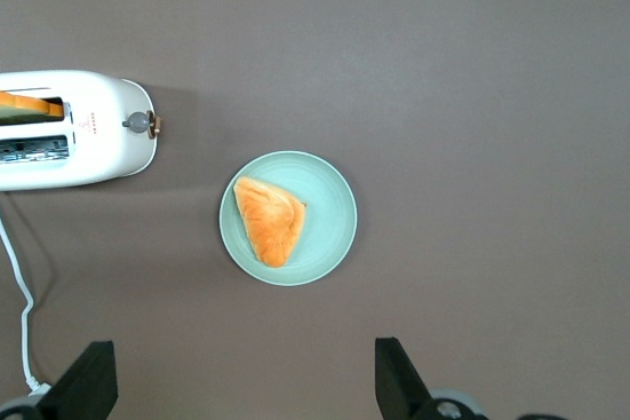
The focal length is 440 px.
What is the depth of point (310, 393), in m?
0.701
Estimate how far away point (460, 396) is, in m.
0.709
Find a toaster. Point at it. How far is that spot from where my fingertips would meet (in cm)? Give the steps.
Where the fingertips would meet: at (249, 335), depth ≈ 15.5 cm
Toaster: at (103, 140), depth ≈ 48.7 cm
Forward = object depth - fingertip depth = 48.7 - 15.5 = 33.2 cm
Right of the fingertips ≈ -18.3 cm
Down from the fingertips ≈ -10.2 cm
Total distance = sqrt(forward^2 + right^2 + down^2) = sqrt(33.2^2 + (-18.3)^2 + (-10.2)^2) = 39.3 cm
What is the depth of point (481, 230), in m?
0.677
